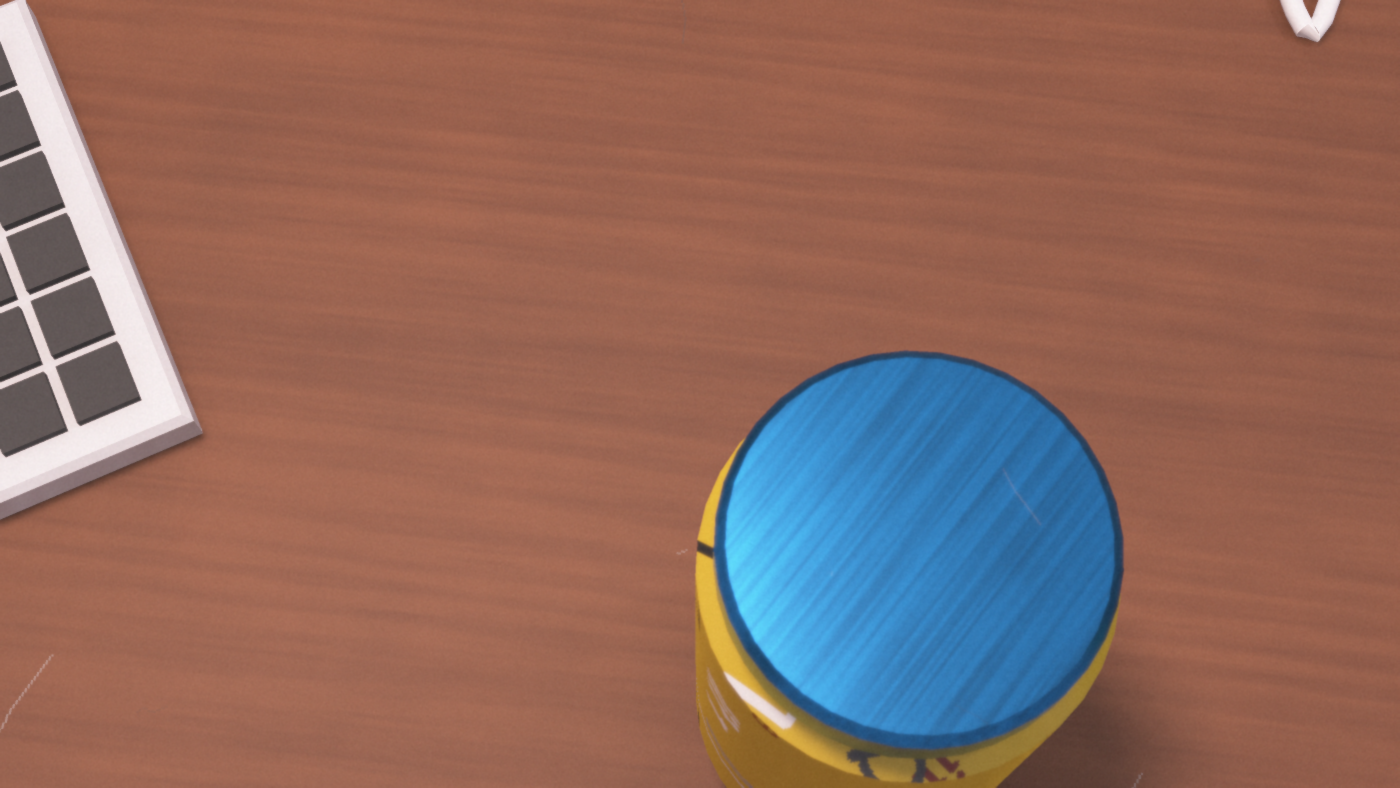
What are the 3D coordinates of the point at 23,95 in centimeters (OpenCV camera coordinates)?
(-17.5, -7.7, 51.8)

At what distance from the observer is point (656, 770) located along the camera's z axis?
1.563ft

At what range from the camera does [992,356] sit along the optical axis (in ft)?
1.675

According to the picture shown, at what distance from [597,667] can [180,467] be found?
0.117 m

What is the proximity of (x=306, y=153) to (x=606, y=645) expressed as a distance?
0.155 metres

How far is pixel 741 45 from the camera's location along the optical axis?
21.22 inches

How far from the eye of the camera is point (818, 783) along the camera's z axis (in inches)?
14.61

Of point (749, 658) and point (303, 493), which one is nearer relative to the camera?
point (749, 658)

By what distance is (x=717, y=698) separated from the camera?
386 millimetres

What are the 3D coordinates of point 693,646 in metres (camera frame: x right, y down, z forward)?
(-0.002, 0.061, 0.486)

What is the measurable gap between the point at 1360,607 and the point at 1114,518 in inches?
6.95

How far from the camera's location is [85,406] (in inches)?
19.20

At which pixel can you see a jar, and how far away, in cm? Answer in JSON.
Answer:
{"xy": [901, 580], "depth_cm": 33.7}

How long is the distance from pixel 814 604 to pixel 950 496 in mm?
30

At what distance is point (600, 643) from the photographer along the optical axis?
0.486 m

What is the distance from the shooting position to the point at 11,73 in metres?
0.517

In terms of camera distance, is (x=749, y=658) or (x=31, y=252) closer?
(x=749, y=658)

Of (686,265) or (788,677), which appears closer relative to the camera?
(788,677)
